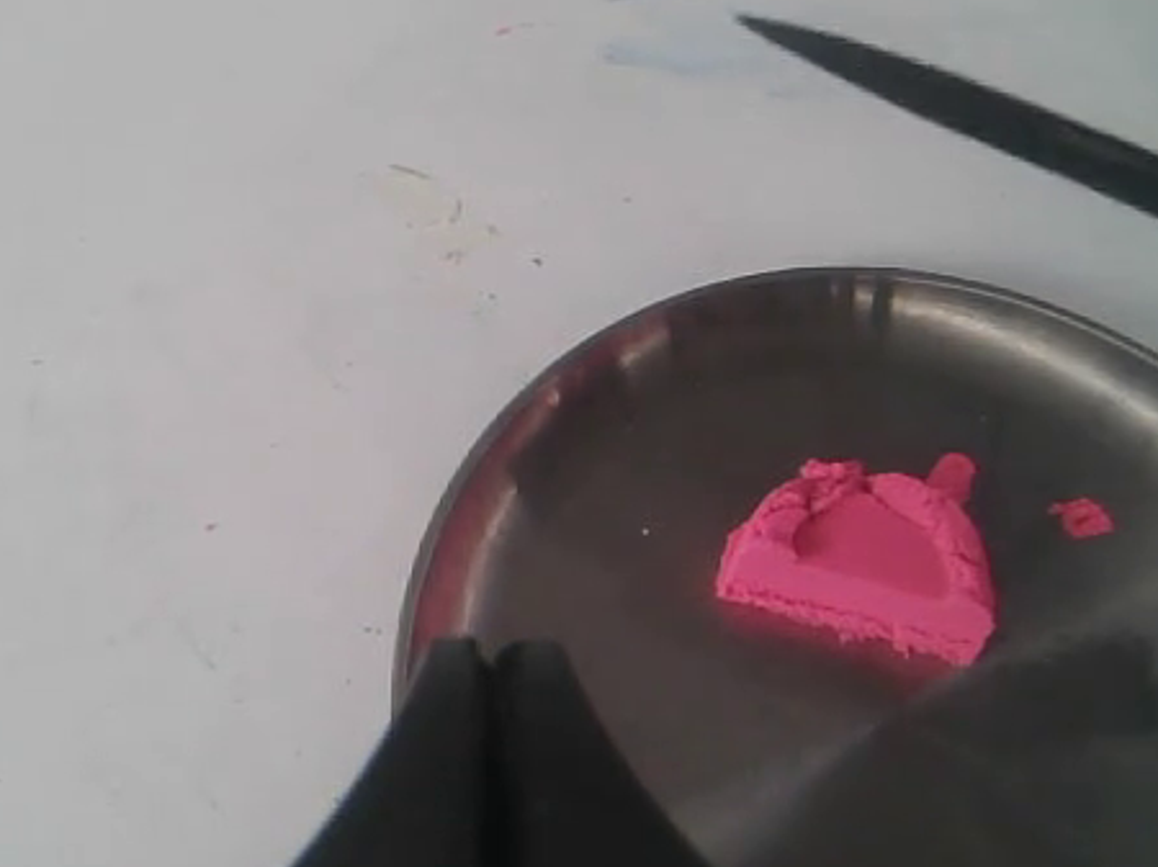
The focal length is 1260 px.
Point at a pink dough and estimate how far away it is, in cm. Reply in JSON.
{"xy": [873, 556], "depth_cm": 33.7}
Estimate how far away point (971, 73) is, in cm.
46.4
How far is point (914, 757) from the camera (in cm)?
32.1
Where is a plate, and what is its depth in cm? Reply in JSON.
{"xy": [1074, 806], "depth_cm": 31.5}
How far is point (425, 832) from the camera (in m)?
0.083
